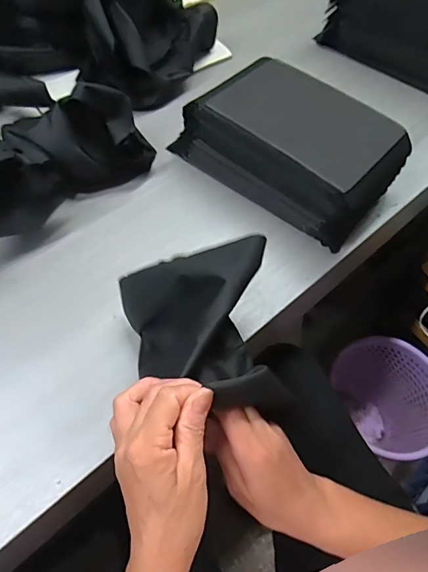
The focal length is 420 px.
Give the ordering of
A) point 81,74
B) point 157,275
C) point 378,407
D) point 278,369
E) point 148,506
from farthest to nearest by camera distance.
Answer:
point 378,407, point 81,74, point 278,369, point 157,275, point 148,506

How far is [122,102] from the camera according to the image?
21.11 inches

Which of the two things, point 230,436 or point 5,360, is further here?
point 5,360

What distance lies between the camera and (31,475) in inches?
16.21

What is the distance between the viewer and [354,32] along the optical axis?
2.471 feet

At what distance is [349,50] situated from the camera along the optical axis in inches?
30.70

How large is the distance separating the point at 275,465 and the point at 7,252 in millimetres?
415

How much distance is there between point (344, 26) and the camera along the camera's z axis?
0.757 metres

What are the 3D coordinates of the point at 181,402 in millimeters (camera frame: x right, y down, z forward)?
(-24, 87, 312)

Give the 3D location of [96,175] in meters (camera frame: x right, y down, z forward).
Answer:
(-0.160, -0.149, 0.570)

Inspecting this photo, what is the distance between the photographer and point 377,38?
2.401 feet

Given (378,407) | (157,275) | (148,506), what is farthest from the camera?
(378,407)

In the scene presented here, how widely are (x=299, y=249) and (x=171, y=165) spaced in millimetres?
230

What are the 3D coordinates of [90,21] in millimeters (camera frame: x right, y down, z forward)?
(-181, -387, 615)

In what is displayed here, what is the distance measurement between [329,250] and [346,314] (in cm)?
56.3

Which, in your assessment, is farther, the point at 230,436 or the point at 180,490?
the point at 230,436

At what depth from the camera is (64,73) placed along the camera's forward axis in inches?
26.84

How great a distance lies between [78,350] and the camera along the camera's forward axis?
0.480 meters

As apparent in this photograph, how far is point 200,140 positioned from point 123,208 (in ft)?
0.475

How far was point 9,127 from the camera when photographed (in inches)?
22.02

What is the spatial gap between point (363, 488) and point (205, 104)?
0.538 meters

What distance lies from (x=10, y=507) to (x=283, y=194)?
0.464 metres
